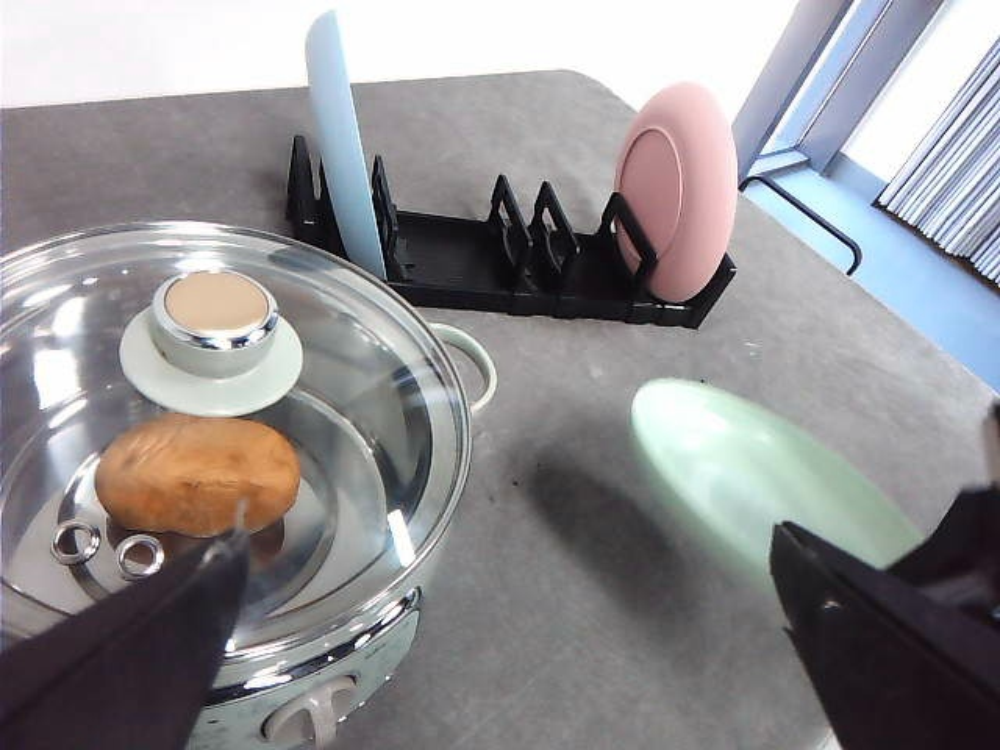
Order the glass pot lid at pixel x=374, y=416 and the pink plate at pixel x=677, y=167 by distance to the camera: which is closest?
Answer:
the glass pot lid
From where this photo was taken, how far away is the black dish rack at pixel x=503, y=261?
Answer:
~68.7 cm
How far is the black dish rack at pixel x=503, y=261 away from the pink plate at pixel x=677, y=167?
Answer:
~18.2 cm
